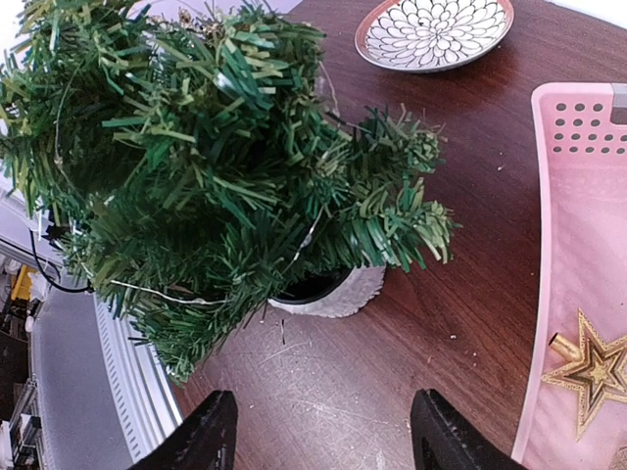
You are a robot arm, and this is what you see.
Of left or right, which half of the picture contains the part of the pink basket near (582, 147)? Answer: right
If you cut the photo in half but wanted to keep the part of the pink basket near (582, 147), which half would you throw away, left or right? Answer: left
